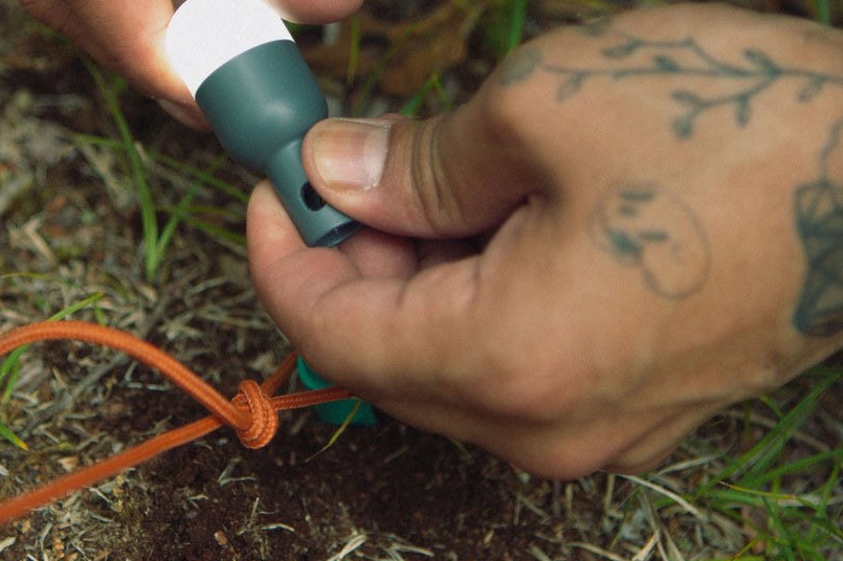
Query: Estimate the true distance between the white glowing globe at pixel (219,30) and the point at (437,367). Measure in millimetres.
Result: 103
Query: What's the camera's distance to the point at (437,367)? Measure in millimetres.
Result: 354
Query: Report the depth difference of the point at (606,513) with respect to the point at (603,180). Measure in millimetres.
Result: 96
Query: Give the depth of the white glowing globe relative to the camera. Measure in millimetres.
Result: 388
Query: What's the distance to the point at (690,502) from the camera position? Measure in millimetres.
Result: 444
